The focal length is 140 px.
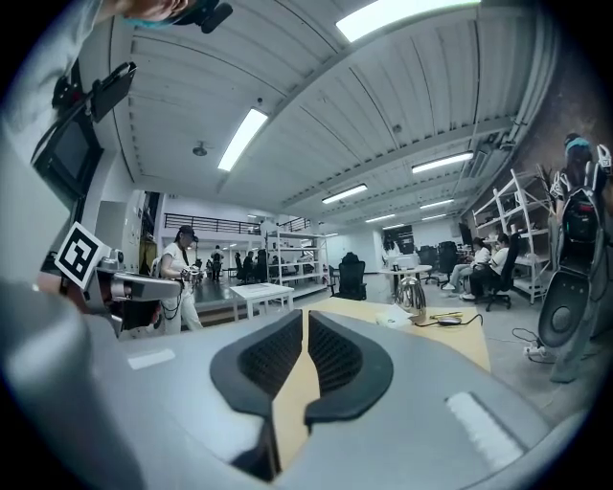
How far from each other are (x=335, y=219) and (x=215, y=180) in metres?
4.105

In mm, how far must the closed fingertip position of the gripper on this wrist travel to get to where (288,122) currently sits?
2236

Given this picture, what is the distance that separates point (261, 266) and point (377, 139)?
399.9cm

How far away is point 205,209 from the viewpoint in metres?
6.410

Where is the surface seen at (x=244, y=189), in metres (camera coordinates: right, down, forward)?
(-1.524, -1.238, 3.241)

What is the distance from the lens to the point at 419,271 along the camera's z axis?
1.974 m

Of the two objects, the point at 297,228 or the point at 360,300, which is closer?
the point at 360,300

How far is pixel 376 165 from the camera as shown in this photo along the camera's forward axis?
7.830ft

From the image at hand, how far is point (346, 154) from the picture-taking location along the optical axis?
233.4 cm

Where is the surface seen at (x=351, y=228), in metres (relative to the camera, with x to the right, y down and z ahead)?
(1.727, -0.462, 5.572)

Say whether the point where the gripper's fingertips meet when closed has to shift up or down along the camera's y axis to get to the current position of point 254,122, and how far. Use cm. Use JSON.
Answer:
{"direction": "up", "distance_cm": 126.2}

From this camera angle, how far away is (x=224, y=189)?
2.979 m

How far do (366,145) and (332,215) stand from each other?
3204 millimetres

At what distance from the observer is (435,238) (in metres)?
3.893

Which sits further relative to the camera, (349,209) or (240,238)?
(240,238)

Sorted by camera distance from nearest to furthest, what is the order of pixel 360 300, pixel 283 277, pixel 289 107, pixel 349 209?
pixel 289 107 < pixel 360 300 < pixel 283 277 < pixel 349 209

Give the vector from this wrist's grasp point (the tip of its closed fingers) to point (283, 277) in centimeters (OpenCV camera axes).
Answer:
(-65.8, 96.1, 371.7)

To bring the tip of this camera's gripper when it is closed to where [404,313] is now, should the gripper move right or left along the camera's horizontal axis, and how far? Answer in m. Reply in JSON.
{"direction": "right", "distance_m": 0.391}

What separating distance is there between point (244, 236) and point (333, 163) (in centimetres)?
559.8

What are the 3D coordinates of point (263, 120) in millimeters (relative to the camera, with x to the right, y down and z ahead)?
(-442, -1218, 1185)

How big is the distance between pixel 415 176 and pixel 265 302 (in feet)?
14.265

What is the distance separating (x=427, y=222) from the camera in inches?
161.00

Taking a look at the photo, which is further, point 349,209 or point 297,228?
point 297,228

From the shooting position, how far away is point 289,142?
1984 millimetres

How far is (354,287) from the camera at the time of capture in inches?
93.85

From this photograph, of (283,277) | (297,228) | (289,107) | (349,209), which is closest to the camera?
(289,107)

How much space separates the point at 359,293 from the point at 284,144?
2.719 meters
